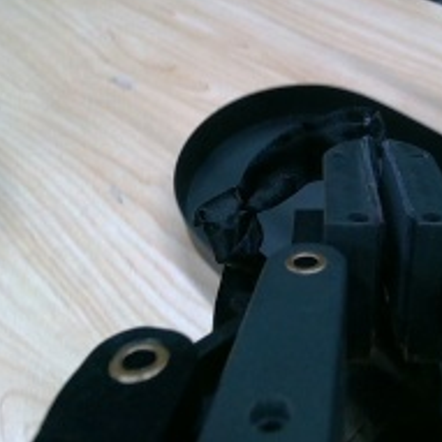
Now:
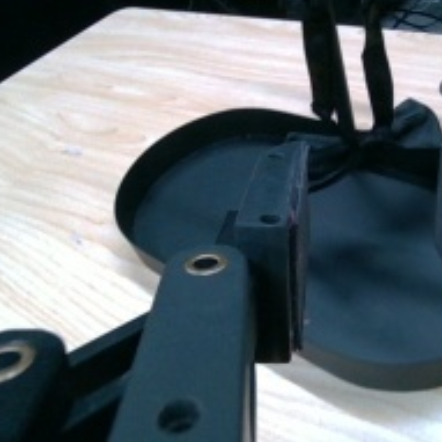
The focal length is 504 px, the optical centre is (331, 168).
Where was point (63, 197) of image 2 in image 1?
[106, 137]
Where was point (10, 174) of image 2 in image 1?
[46, 91]
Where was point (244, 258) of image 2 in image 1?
on the gripper
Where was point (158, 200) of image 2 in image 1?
[219, 171]
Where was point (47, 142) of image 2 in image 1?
[93, 62]
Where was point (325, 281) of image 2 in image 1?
hidden
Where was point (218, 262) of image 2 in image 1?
on the gripper
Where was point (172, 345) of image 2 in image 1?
on the gripper
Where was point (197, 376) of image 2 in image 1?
on the gripper
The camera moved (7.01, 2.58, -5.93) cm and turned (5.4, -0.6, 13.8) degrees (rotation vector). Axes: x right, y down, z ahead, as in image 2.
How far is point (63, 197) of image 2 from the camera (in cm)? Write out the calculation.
Match in image 1: (106, 137)
Lens distortion: small
With the camera's turn undone = (106, 137) rotated by (-5.4, 0.6, -13.8) degrees = (116, 238)
Shift in x = 116 − 63 = 53 px
Pixels from centre = 116 − 331 = -215 px
Depth = (focal length × move right − pixels from centre × move ahead) ÷ shift = (504 × 7.01 − (-215) × (-5.93)) ÷ 53 = (3533.04 − 1274.95) ÷ 53 = 2258.09 ÷ 53 = 42.6 cm
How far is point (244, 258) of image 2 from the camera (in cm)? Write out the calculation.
Match in image 1: it moves with the camera, so can't triangulate
Depth ≈ 7.3 cm
